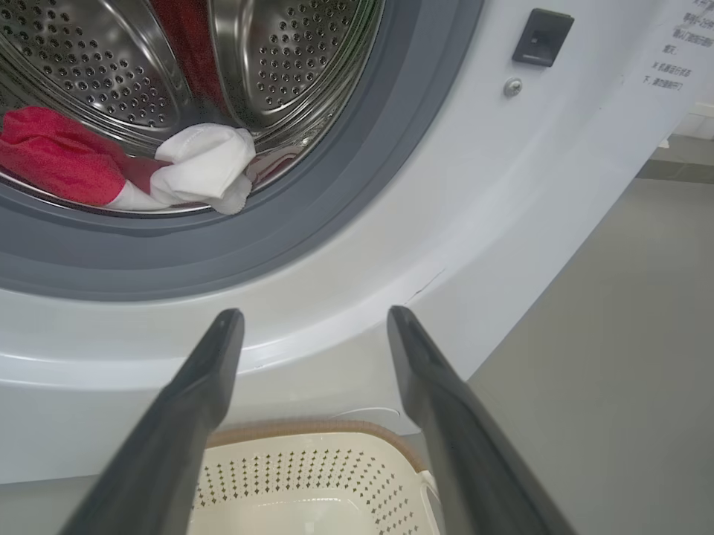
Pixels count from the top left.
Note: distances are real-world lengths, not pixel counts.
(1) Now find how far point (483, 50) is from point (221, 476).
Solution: 43.7 centimeters
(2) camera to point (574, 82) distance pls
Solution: 19.8 centimeters
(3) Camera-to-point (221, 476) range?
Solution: 37.0 centimeters
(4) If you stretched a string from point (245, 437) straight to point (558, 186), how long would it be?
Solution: 33.5 centimeters
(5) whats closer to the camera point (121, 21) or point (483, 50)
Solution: point (483, 50)
